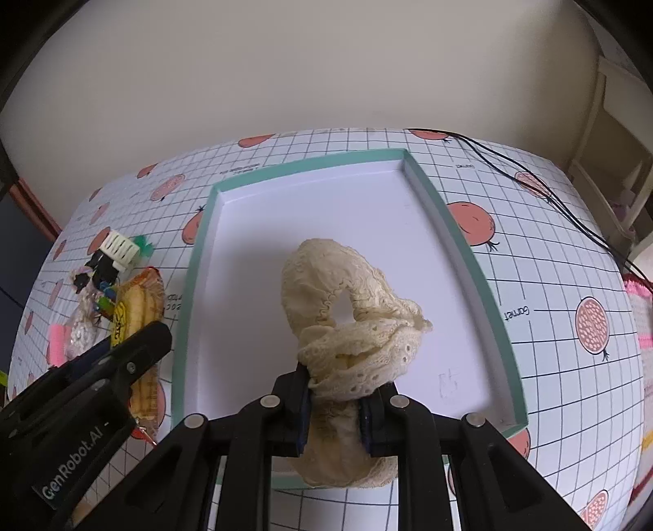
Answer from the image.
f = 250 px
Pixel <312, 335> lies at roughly 101 mm from the camera.
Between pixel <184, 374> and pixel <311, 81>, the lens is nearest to pixel <184, 374>.
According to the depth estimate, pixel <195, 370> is 170 mm from the camera.
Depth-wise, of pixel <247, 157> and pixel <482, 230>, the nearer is pixel <482, 230>.
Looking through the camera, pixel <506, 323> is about 165 mm away.
